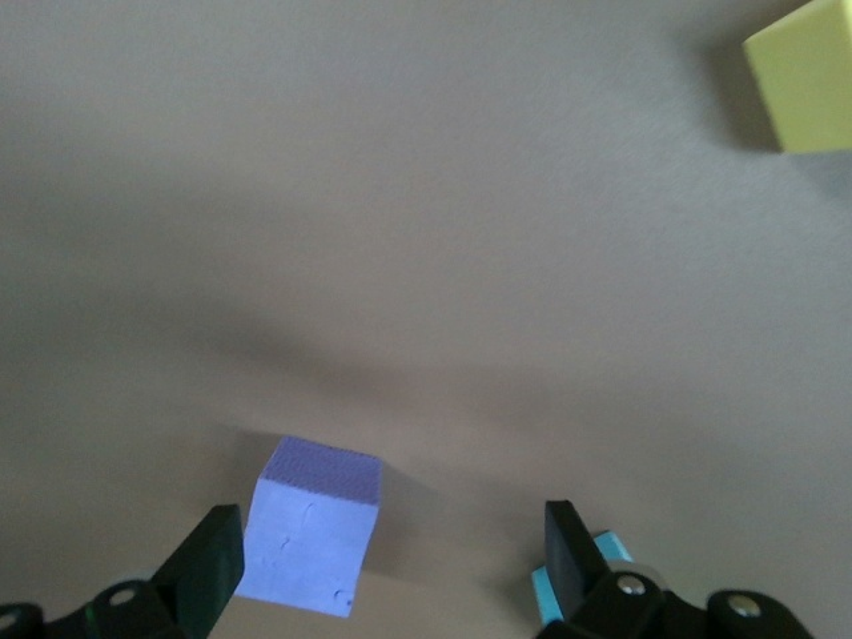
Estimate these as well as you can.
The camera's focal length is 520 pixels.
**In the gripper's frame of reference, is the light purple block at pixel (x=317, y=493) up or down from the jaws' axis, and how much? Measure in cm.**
Down by 2.7 cm.

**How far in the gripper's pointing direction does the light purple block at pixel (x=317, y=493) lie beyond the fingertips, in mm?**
69 mm.

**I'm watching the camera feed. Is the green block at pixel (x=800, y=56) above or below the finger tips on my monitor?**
Above.

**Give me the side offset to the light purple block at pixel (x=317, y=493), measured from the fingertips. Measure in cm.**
Left by 4.0 cm.

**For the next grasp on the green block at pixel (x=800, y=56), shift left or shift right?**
Right.

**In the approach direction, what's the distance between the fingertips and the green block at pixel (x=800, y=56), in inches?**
2.5 in.

